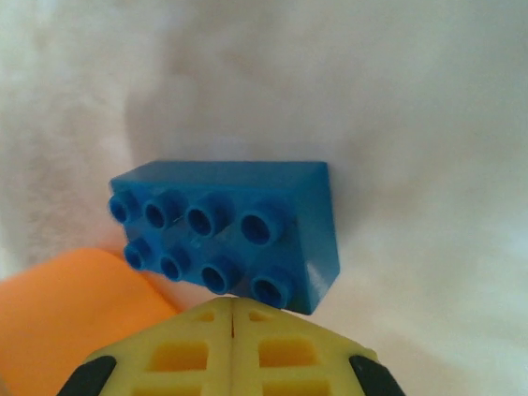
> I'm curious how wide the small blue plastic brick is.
3.5 cm
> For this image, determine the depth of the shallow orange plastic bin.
10.7 cm
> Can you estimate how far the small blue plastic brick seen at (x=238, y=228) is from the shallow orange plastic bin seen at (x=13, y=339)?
7.7 cm
